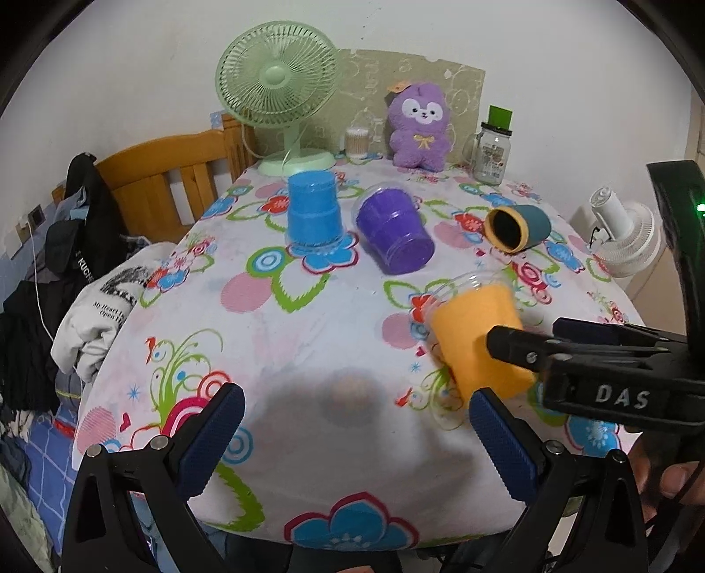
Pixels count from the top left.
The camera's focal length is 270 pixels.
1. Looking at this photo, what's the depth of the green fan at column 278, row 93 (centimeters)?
33.1 cm.
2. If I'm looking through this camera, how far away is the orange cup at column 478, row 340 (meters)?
0.157 m.
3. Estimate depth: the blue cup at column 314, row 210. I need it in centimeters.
27.3 cm.
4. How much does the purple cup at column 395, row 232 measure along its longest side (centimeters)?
9.4 cm.
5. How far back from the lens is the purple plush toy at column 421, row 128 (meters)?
0.471 m.
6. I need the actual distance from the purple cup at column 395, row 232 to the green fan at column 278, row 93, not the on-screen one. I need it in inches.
13.3 in.
